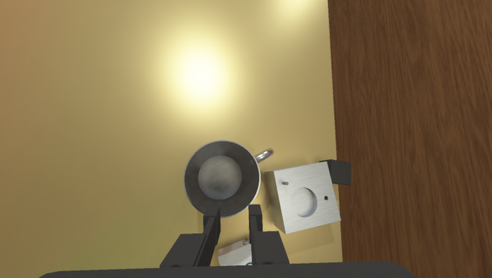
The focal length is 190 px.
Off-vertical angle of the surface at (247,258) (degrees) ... 90
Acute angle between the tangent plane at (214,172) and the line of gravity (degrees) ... 90
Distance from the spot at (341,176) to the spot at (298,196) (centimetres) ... 8
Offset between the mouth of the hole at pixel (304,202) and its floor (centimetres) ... 1
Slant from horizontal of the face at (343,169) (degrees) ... 0
